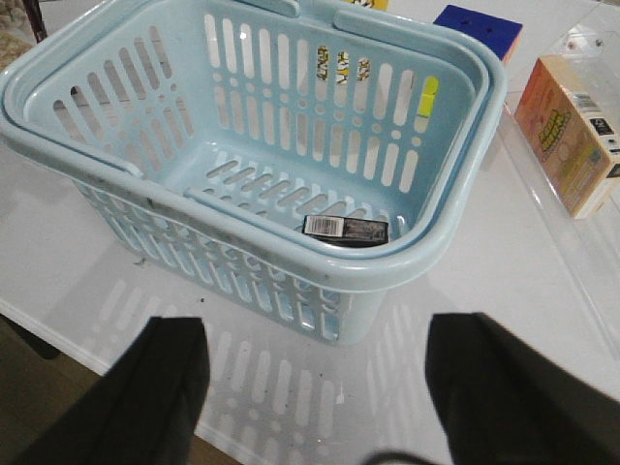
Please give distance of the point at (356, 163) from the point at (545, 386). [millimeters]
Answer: 411 millimeters
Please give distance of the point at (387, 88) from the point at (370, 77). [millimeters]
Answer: 31 millimeters
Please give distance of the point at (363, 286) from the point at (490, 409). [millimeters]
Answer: 160 millimeters
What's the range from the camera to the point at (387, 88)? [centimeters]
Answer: 41.9 centimeters
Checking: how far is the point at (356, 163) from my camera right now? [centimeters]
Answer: 48.2 centimeters
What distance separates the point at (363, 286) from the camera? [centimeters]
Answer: 24.2 centimeters
